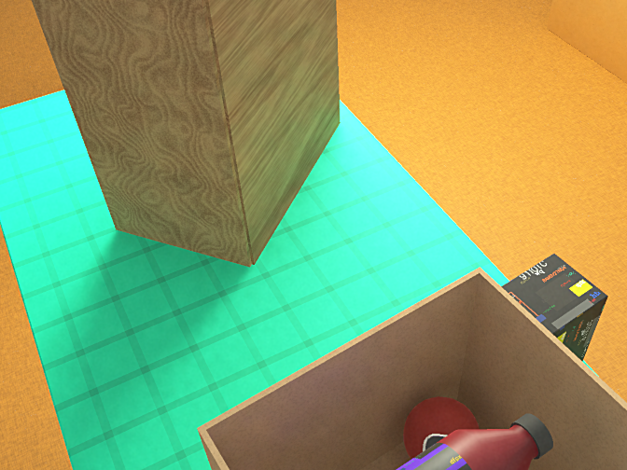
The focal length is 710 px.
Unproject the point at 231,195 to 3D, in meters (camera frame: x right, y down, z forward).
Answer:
(-0.092, -0.045, 0.808)

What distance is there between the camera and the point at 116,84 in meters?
0.753

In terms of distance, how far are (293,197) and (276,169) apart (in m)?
0.090

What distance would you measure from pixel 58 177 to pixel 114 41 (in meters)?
0.380

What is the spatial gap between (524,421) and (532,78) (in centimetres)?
230.8

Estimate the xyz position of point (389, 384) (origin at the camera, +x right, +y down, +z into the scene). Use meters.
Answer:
(0.066, 0.130, 0.618)

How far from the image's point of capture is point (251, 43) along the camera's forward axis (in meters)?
0.738

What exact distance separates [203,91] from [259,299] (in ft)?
0.880

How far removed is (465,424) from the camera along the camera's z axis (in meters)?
0.627

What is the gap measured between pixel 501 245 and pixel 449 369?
1.440 meters

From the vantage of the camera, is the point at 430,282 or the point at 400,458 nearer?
the point at 400,458

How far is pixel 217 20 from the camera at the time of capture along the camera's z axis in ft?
2.170

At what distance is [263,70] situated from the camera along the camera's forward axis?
0.782 meters

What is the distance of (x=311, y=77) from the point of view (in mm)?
923

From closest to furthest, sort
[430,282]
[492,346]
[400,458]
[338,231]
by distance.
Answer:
[492,346] < [400,458] < [430,282] < [338,231]

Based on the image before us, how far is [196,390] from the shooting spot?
0.776 m

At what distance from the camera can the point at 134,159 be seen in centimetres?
83.2

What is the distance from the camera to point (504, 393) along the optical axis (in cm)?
63.5

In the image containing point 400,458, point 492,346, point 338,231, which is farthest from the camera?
point 338,231

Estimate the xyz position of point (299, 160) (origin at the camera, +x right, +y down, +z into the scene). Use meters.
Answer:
(-0.018, -0.100, 0.960)

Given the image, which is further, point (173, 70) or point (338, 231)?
point (338, 231)

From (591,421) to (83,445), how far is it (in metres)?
0.497
